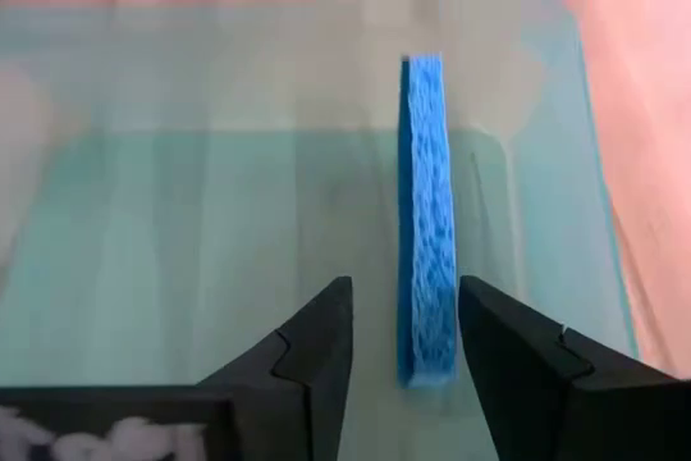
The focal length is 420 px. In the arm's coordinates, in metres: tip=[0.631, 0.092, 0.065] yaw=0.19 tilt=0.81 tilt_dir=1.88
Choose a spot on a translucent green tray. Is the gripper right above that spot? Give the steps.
Translucent green tray: at (160, 243)
Where the gripper would land: (415, 298)
Gap right in the image ≈ -0.120 m
Gap up in the image ≈ 0.044 m
Image right, in the arm's axes = (cos(yaw), sin(yaw)) = (cos(0.19), sin(0.19)) = (0.982, 0.189)
Image up, in the arm's axes = (-sin(yaw), cos(yaw)) = (-0.189, 0.982)
Move = gap right · image right + gap up · image up = -0.120 · (0.982, 0.189) + 0.044 · (-0.189, 0.982) = (-0.126, 0.021) m
Goal = tip + move = (0.631, 0.092) + (-0.126, 0.021) = (0.505, 0.113) m
Length of the move = √((-0.126)² + 0.021²) = 0.128 m
Lined up (within 0.02 m)? 0.128 ≥ 0.02, so no
